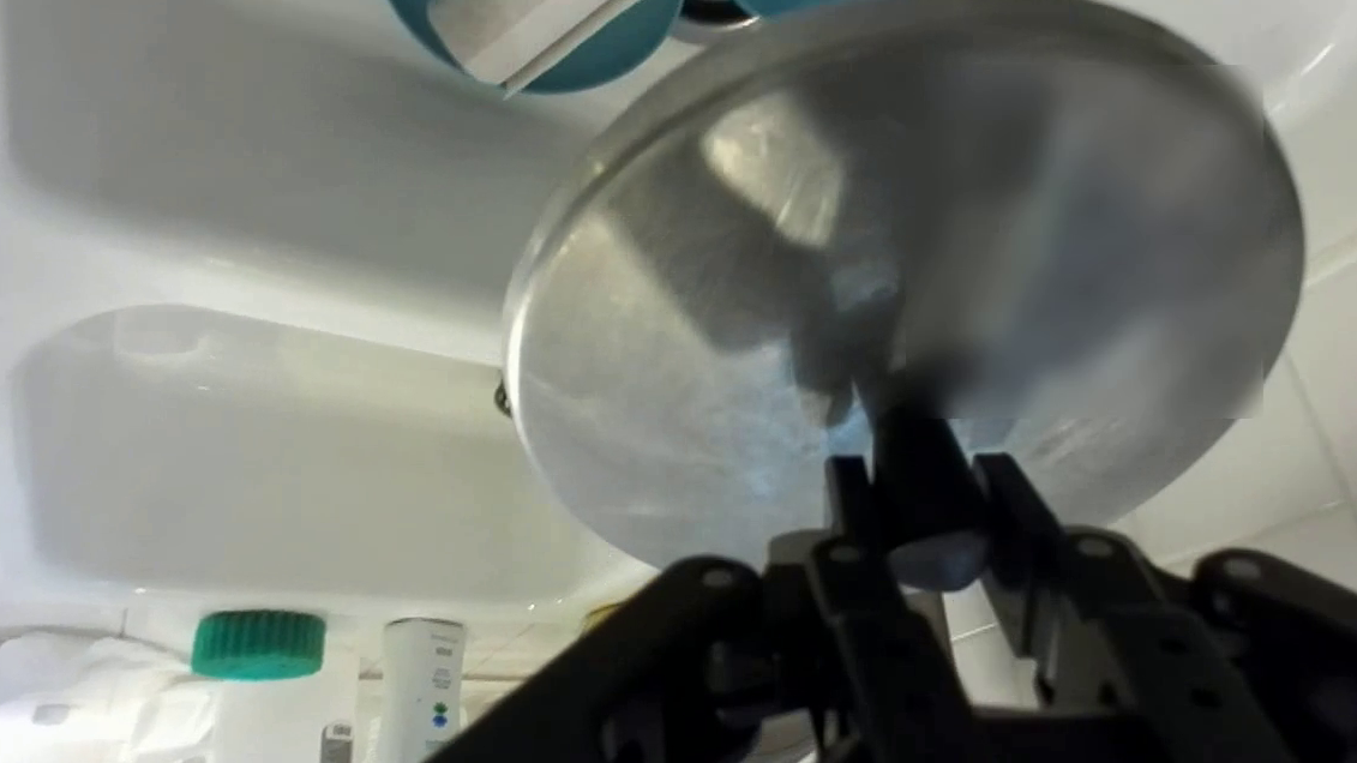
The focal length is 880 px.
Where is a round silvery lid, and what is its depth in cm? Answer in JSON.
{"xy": [703, 448], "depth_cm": 18.2}
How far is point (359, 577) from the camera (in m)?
0.76
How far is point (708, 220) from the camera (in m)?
0.14
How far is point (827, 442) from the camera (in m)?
0.18
